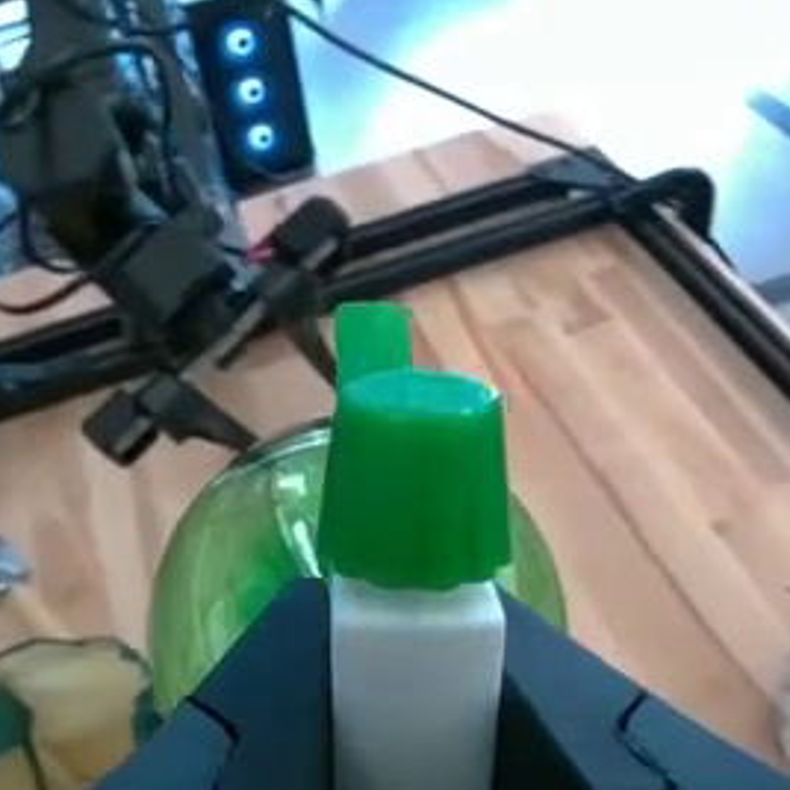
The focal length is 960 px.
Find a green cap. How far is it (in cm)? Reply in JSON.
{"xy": [414, 479], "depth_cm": 8.1}
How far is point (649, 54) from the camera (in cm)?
250.9
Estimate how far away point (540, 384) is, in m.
0.653
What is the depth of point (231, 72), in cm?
213.9
